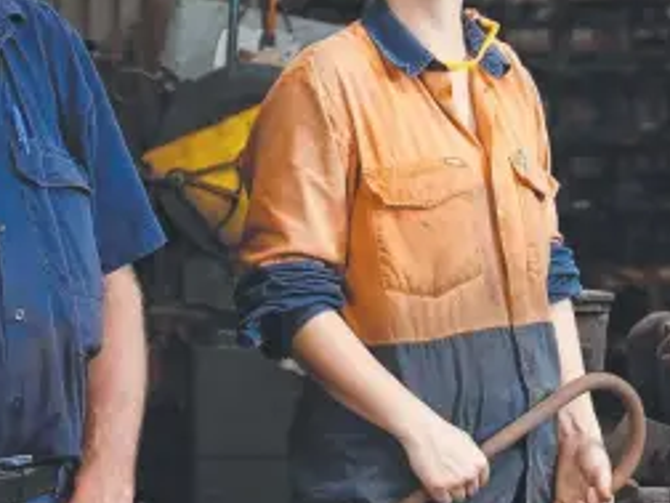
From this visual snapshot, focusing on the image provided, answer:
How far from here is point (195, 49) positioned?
711 centimetres

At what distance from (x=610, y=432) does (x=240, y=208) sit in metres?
1.25

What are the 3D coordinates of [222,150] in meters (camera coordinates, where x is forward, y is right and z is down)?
(4.14, -0.22, -0.20)

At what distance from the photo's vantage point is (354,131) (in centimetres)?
242

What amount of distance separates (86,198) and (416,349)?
0.58m

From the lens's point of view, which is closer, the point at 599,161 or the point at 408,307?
the point at 408,307

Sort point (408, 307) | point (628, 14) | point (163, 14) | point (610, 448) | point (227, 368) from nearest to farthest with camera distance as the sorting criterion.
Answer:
point (408, 307) < point (610, 448) < point (227, 368) < point (628, 14) < point (163, 14)

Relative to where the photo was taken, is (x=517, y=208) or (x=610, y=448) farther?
(x=610, y=448)

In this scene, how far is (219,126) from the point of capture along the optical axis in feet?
13.7

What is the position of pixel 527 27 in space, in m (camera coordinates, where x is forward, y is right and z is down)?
(7.59, 0.68, -0.79)

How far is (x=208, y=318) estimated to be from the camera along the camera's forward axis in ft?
13.2

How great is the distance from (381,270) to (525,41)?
5.88 meters

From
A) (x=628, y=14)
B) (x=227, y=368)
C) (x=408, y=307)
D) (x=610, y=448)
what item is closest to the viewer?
(x=408, y=307)

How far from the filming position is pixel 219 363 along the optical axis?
3.60 m

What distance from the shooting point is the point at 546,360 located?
2.47m

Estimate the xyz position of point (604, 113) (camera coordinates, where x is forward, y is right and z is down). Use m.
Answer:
(7.54, 0.94, -0.48)

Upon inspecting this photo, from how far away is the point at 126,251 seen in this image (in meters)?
1.98

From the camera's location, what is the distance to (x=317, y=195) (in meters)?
2.39

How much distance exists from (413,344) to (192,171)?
1.79 meters

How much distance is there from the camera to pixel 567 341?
2537 millimetres

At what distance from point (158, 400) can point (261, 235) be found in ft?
4.72

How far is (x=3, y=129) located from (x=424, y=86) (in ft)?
2.36
